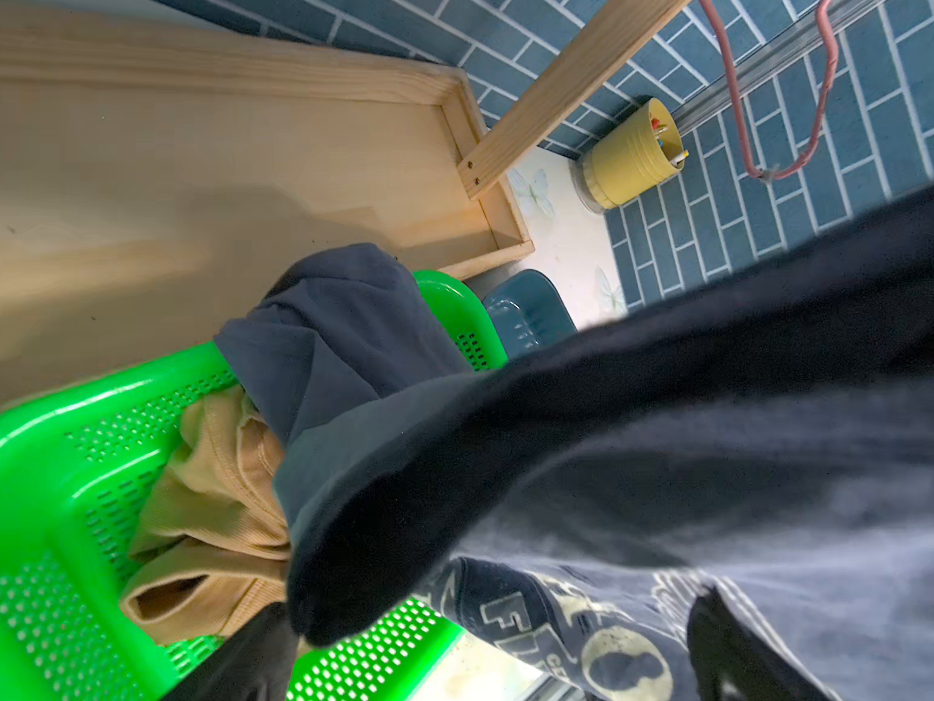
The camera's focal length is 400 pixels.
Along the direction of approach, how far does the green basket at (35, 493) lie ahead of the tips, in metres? 0.111 metres
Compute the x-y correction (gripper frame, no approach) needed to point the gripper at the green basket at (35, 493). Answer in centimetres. Left 25.3 centimetres / down 6.7 centimetres
